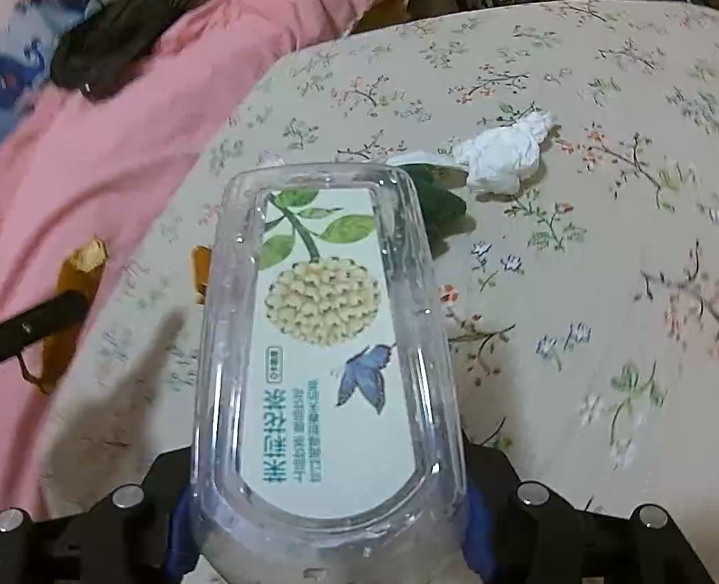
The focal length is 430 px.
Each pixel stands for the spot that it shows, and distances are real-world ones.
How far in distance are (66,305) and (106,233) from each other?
191 mm

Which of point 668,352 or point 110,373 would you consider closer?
point 668,352

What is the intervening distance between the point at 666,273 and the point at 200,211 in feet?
1.04

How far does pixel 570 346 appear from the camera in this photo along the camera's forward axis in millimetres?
148

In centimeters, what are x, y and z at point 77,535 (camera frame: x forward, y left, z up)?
(6.0, 5.5, -4.8)

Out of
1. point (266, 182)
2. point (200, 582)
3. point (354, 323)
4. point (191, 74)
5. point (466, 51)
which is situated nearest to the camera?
point (354, 323)

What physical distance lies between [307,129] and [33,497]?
0.39 metres

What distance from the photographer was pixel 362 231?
10.9cm

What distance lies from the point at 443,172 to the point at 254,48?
1.353 ft

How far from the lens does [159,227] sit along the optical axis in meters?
0.34

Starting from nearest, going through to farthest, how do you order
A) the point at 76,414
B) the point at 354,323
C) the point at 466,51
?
the point at 354,323 < the point at 76,414 < the point at 466,51

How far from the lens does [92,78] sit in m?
0.59

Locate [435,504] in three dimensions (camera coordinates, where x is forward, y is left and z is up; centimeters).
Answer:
(7.6, -1.6, -4.2)

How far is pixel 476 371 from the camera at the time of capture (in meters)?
0.16

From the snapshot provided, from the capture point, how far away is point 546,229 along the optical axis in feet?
0.60

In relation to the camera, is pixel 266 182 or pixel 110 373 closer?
pixel 266 182

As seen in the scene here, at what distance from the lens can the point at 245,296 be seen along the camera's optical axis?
0.323 ft

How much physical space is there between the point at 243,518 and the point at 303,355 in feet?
0.12

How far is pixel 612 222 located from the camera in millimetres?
168

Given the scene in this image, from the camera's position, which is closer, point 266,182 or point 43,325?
point 266,182

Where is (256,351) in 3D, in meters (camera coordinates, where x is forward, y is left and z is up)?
(0.092, 0.023, -0.013)

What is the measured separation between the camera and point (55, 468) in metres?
0.23

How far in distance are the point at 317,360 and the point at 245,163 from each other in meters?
0.29
